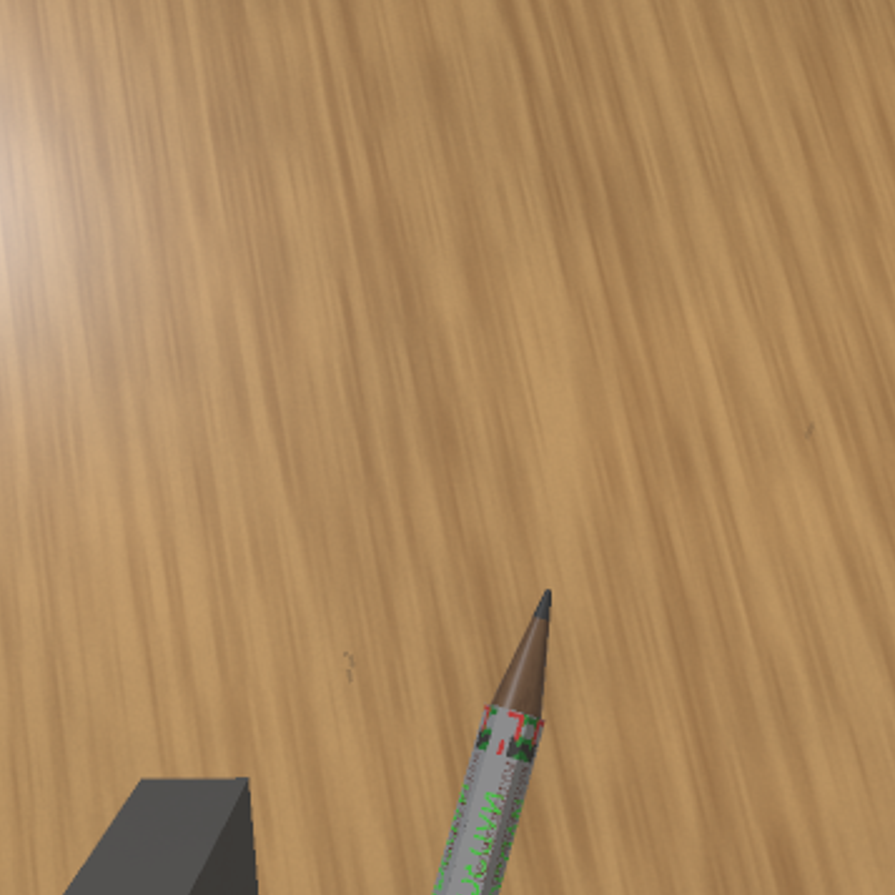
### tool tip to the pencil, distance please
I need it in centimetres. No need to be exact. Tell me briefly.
Around 4 cm, I'd say.

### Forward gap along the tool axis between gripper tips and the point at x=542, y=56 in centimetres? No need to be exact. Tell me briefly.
Still 10 cm.

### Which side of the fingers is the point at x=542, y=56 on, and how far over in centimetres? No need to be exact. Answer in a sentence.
It comes to 2 cm to the left.

